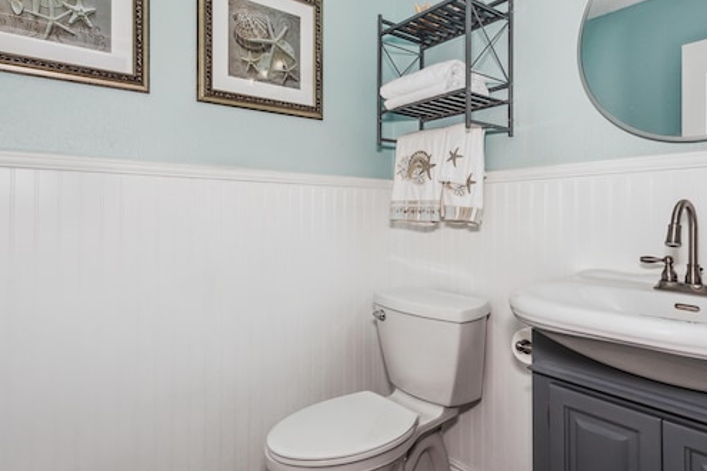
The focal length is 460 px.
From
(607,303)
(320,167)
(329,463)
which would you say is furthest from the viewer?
(320,167)

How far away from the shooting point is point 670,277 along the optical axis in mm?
1048

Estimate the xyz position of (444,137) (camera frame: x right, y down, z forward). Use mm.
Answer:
(333, -356, 1637)

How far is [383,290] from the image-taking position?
185cm

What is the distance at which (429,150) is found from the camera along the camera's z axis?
1.70 m

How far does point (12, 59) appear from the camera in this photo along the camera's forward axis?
1.27 metres

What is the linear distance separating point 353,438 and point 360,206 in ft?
3.02

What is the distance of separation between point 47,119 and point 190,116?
0.38 metres

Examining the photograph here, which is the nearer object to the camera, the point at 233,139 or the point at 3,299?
the point at 3,299

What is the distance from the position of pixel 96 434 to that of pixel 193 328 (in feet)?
1.24

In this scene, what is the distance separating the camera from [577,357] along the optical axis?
3.27 feet

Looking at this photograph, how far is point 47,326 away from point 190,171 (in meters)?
0.58

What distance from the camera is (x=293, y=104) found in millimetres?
1735

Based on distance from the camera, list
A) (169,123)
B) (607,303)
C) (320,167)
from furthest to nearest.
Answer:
(320,167)
(169,123)
(607,303)

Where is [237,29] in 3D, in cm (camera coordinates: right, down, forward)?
(-40, -72, 160)

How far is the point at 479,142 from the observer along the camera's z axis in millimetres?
1537

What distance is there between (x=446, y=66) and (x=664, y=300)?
0.93m

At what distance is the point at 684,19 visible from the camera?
112 cm

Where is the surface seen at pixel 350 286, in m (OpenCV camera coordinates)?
(-0.01, 0.21, 1.91)

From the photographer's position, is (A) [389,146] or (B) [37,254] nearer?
(B) [37,254]

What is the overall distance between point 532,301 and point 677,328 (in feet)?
0.89

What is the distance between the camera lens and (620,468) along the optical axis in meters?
0.91
